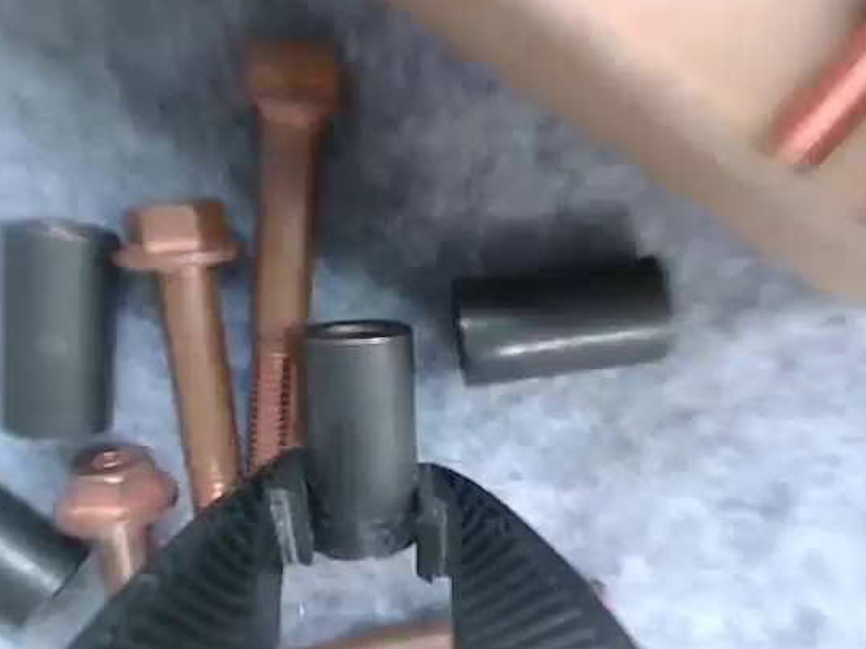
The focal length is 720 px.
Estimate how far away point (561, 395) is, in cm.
13.4
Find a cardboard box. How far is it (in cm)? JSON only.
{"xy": [671, 56], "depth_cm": 12.3}
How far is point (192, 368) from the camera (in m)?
0.122
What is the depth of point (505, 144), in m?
0.124
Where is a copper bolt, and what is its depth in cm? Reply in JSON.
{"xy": [178, 238], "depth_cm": 11.4}
